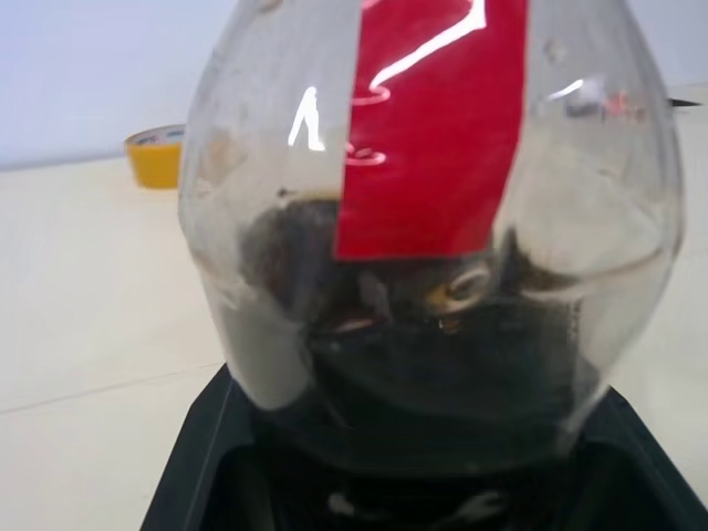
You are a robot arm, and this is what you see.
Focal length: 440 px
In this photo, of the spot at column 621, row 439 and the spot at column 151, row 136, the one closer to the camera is the spot at column 621, row 439.
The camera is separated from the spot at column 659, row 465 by 0.062 metres.
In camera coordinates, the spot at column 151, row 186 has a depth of 0.358 metres.
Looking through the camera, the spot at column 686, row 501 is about 0.058 metres away.
